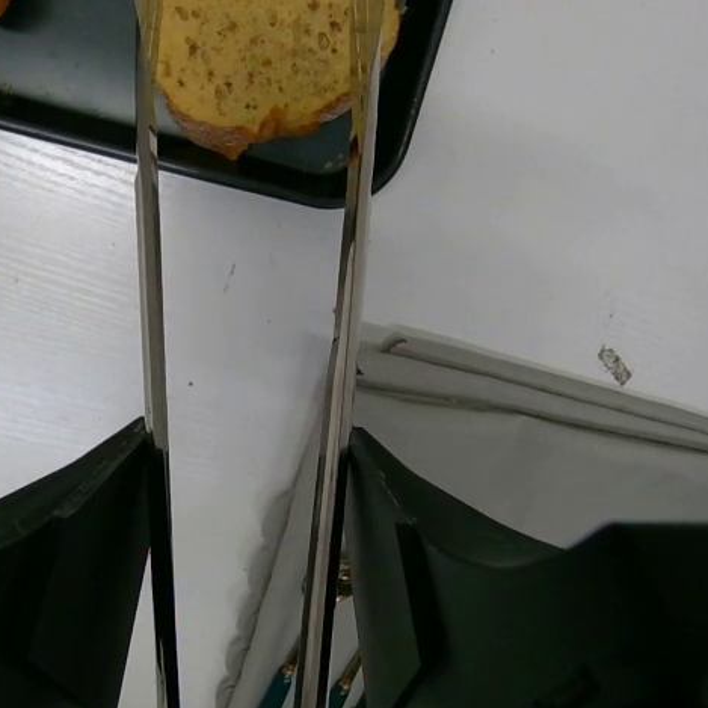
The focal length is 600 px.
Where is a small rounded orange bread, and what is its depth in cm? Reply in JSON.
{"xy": [252, 70], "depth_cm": 25.6}
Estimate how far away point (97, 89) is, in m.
0.28
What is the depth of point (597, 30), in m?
0.29
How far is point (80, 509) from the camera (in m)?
0.09
